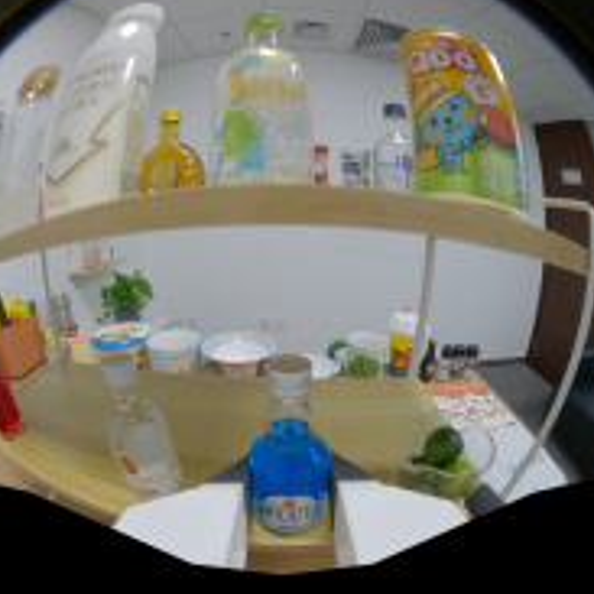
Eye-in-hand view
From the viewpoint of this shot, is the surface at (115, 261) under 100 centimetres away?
nope
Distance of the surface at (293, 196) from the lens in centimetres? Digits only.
6.9
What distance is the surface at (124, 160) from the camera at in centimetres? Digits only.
9.8
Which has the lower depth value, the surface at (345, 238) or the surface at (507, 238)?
surface at (507, 238)
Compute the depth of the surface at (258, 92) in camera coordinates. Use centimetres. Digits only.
7.6
